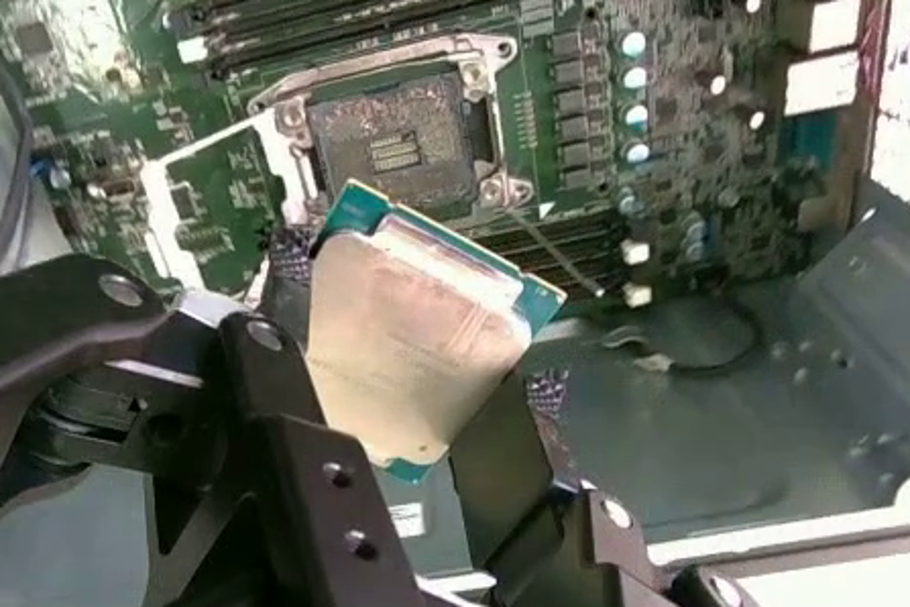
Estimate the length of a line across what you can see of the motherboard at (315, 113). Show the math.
Actual size ≈ 30.3 cm
Endpoints: (33, 113), (835, 113)
Apparent size = 835 - 33 = 802 px
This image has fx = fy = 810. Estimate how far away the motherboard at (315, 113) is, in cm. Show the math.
Depth = focal length × actual size / apparent size = 810 × 30.3 / 802 = 30.6 cm
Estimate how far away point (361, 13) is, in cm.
28.9
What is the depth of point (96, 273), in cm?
10.4
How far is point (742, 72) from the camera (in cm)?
29.8
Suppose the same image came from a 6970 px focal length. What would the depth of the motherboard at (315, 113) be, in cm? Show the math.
Depth = focal length × actual size / apparent size = 6970 × 30.3 / 802 = 263.3 cm
